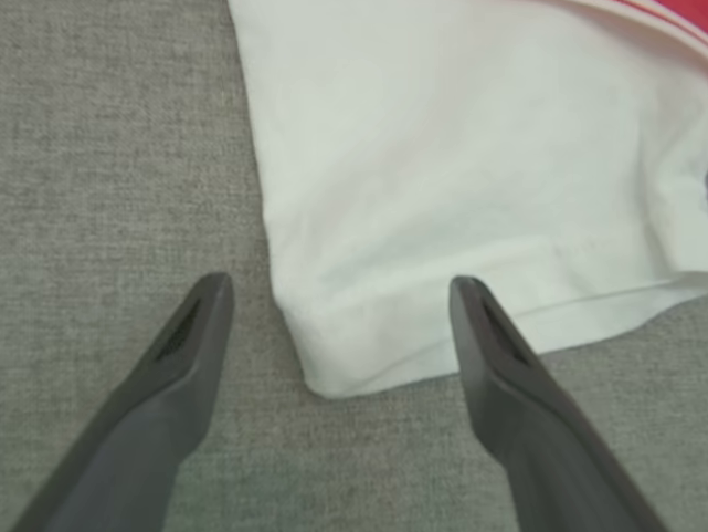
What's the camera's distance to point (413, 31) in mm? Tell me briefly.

It's roughly 140 mm from the lens.

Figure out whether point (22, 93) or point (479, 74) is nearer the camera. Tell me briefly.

Point (22, 93) is closer.

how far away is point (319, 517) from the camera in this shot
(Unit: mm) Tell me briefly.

Estimated at 110 mm.

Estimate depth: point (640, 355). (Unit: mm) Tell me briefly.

I'd say 143 mm.

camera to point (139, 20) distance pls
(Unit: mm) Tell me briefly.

It's 124 mm away.

